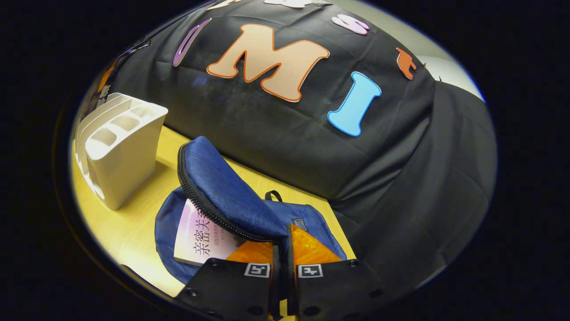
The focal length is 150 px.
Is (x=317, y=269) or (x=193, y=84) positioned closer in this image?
(x=317, y=269)

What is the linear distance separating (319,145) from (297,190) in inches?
10.14

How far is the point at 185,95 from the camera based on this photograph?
42.7 cm

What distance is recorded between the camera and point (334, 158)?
59.3 centimetres

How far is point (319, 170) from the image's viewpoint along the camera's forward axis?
620 mm

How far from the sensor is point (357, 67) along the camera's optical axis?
40.5 cm

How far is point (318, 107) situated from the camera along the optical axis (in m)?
0.487

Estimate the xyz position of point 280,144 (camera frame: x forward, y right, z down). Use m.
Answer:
(0.560, -0.022, -0.088)

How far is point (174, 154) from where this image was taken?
38.7 cm

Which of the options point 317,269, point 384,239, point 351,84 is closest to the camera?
point 317,269

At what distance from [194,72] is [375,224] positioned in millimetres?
1273

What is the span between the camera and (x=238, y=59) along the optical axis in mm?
371

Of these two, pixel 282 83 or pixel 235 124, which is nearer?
pixel 282 83

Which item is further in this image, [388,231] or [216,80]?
[388,231]

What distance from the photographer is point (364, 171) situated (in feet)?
2.083

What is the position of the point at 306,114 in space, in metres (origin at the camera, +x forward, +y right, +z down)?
(0.501, 0.076, -0.211)

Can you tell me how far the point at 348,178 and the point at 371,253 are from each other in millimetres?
574

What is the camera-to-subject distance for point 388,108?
50.0 cm

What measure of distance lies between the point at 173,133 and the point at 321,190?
79.8 cm

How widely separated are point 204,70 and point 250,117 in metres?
0.317

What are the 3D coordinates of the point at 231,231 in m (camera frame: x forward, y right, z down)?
(0.091, -0.040, 0.057)

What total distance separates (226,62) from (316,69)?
338mm

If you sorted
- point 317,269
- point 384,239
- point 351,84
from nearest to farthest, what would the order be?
point 317,269
point 351,84
point 384,239
